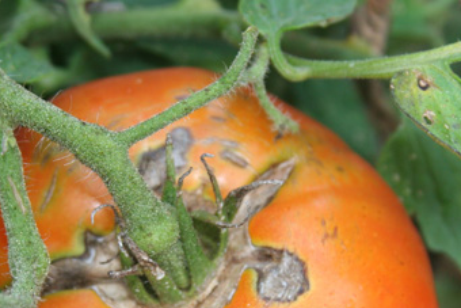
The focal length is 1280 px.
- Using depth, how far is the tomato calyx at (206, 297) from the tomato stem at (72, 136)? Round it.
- Around 3 cm.
